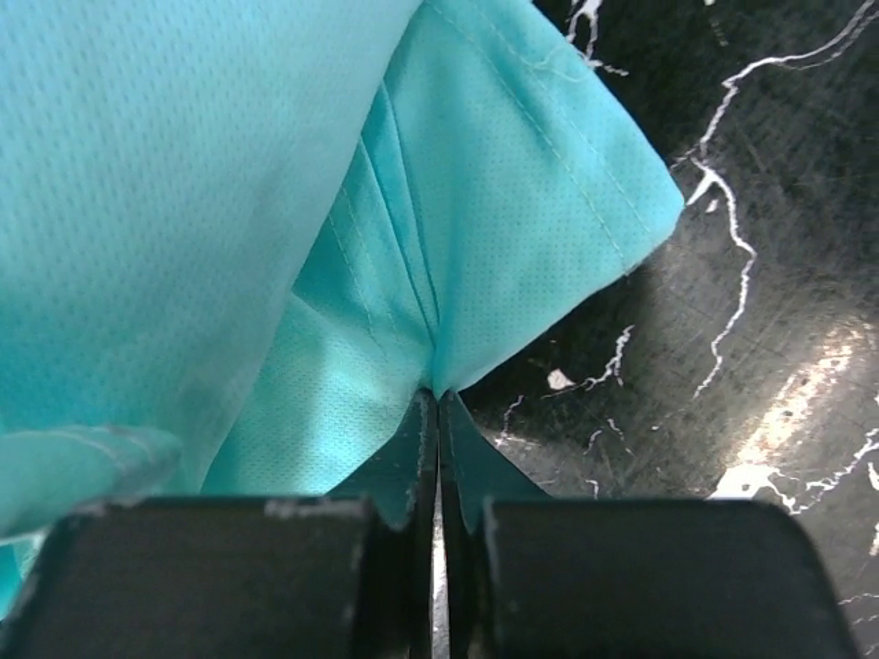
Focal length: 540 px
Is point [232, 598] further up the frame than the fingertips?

no

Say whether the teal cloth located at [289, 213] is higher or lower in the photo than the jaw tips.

higher

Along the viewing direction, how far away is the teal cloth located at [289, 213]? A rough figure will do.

4 in

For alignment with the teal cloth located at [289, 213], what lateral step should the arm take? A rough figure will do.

1 in left

